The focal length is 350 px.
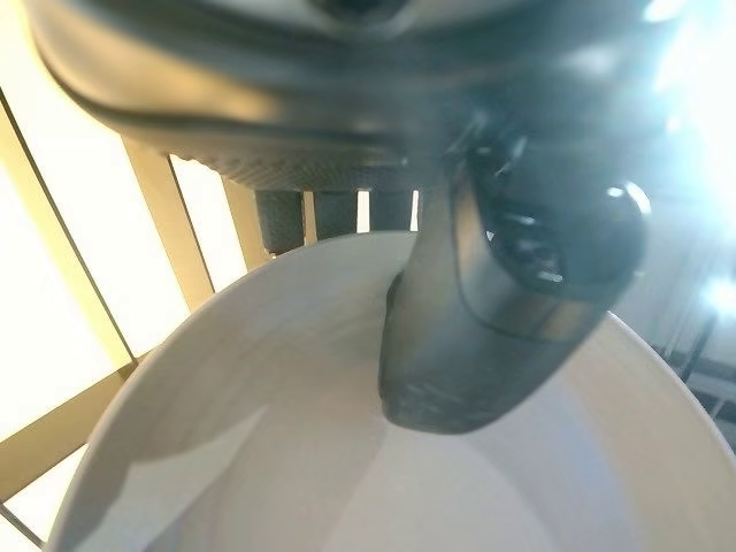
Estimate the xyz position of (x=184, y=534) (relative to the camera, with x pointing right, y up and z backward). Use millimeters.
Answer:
(-44, -54, -79)

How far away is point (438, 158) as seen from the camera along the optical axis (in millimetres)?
61

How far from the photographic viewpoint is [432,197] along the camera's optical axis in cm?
6.4

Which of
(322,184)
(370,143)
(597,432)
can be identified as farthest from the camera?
(597,432)

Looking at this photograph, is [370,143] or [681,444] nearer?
[370,143]

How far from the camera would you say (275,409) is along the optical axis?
94 mm

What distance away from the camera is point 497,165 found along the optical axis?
58 millimetres

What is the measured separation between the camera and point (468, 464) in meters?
0.111

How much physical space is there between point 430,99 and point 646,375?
0.104 metres

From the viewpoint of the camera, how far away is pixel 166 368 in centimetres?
7.7

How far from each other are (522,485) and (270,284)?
0.097 metres

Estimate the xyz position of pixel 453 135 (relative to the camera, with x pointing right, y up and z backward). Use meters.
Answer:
(0.012, 0.026, -0.058)

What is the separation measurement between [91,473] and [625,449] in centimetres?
14.0

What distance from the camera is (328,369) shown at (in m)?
0.100

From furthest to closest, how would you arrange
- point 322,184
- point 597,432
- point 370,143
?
point 597,432 > point 322,184 > point 370,143

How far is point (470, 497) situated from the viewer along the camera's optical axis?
107 millimetres

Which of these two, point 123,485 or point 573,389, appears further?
point 573,389

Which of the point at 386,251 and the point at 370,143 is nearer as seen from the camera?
the point at 370,143

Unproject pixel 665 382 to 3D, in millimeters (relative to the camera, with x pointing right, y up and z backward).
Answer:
(85, -28, -107)

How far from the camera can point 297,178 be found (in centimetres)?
7.9

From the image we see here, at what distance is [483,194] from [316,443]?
0.262 ft

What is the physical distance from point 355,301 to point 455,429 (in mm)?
50

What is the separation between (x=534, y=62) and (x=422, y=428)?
93mm
